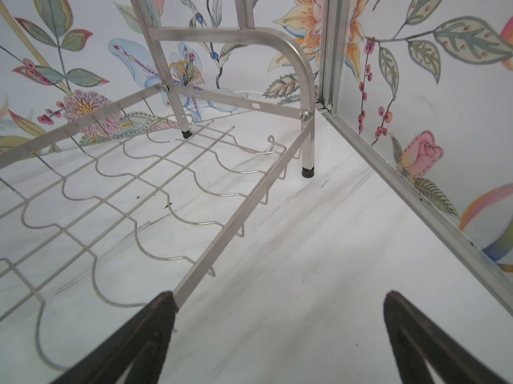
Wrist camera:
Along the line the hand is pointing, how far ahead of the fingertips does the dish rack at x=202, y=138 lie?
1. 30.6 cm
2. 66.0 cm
1.
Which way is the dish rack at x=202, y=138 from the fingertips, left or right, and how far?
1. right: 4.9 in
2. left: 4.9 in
2.
